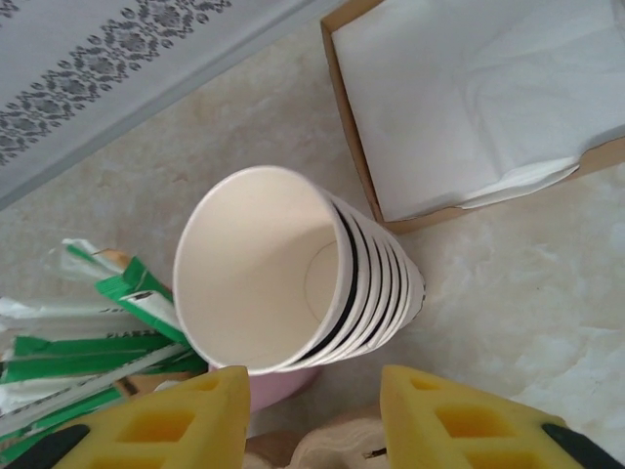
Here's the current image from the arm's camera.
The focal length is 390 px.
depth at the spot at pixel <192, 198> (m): 0.477
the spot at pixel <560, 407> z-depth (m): 0.275
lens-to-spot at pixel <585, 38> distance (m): 0.264
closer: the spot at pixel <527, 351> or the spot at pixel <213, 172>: spot at pixel <527, 351>
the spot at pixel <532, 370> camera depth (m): 0.286
